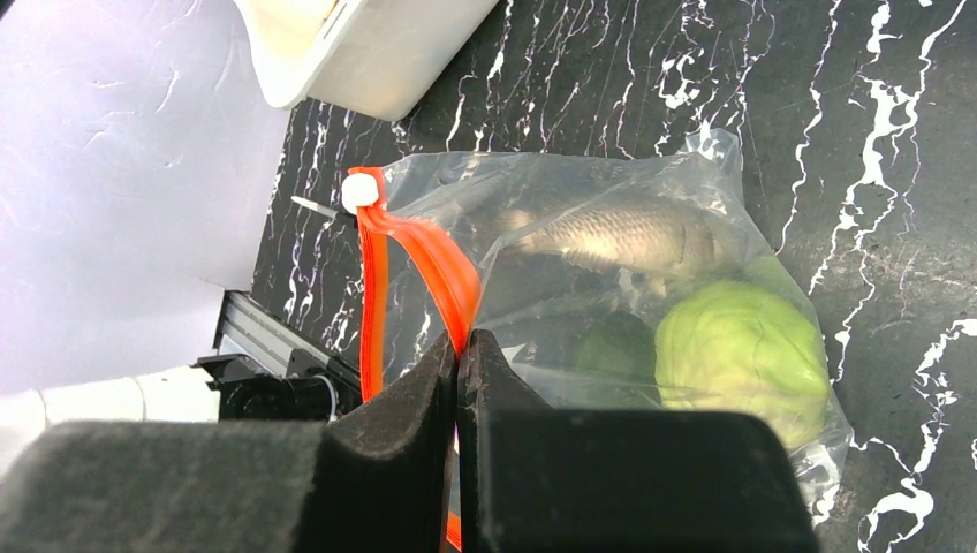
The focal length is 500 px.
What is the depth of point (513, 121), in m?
0.465
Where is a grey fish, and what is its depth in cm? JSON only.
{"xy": [645, 235], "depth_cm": 37.3}
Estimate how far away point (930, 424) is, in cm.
26.3
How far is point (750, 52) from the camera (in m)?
0.340
